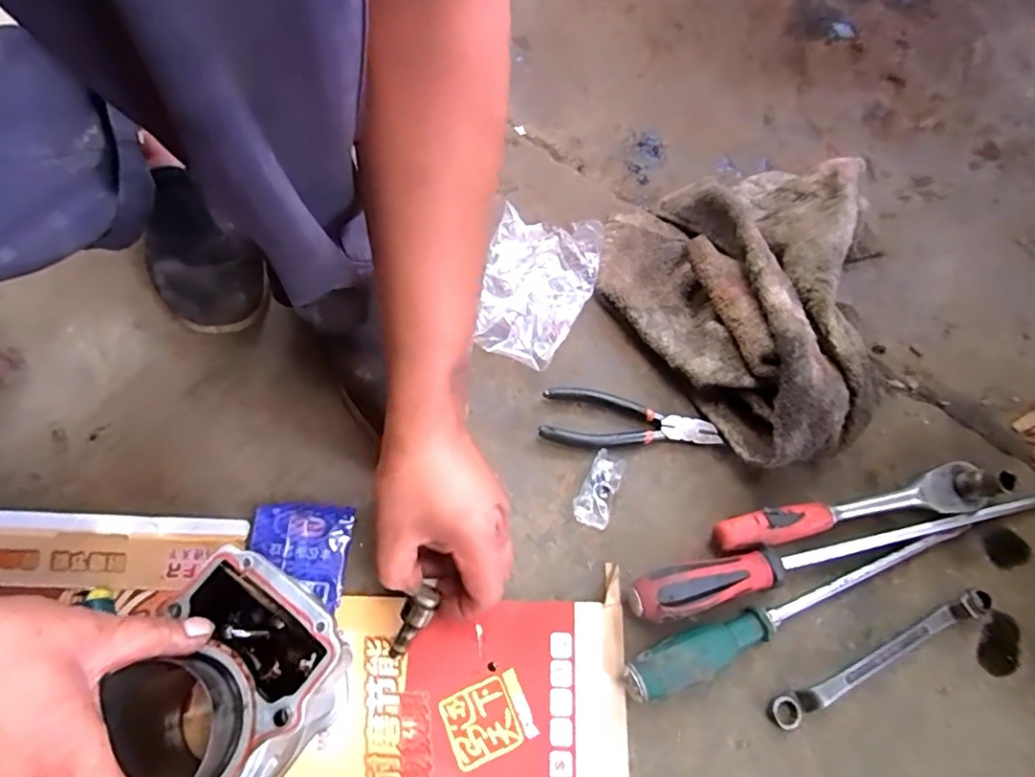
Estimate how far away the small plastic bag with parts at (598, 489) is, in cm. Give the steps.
Opposite edges: (607, 450), (583, 524)
True size parallel to the image plane ≈ 6.3 cm
Size in pixels = sqrt((607 - 583)^2 + (524 - 450)^2) = 78 px
Focal length ≈ 570 px
Depth = focal length * true size / size in pixels = 570 * 6.3 / 78 = 46.0 cm
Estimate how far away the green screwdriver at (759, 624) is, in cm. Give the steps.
Opposite edges: (626, 667), (964, 530)
True size parallel to the image plane ≈ 27.0 cm
Size in pixels = sqrt((964 - 626)^2 + (667 - 530)^2) = 365 px
Depth = focal length * true size / size in pixels = 570 * 27.0 / 365 = 42.2 cm
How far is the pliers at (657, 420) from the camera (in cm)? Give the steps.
Opposite edges: (549, 426), (717, 446)
True size parallel to the image plane ≈ 14.1 cm
Size in pixels = sqrt((717 - 549)^2 + (446 - 426)^2) = 169 px
Depth = focal length * true size / size in pixels = 570 * 14.1 / 169 = 47.6 cm
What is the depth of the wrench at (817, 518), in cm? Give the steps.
Opposite edges: (712, 529), (1017, 478)
True size parallel to the image plane ≈ 24.4 cm
Size in pixels = sqrt((1017 - 712)^2 + (529 - 478)^2) = 309 px
Depth = focal length * true size / size in pixels = 570 * 24.4 / 309 = 45.0 cm
